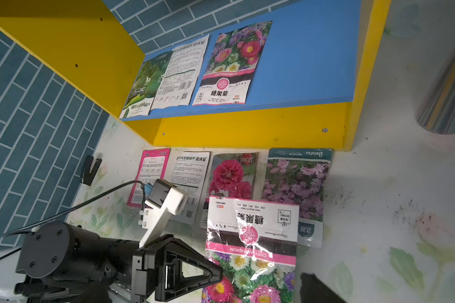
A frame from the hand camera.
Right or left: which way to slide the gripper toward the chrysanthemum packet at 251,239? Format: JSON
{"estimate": "right"}
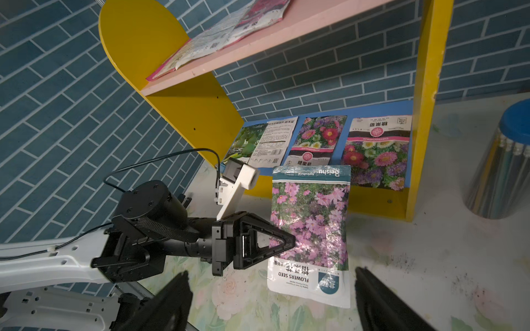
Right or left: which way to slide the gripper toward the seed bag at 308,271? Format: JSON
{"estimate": "right"}
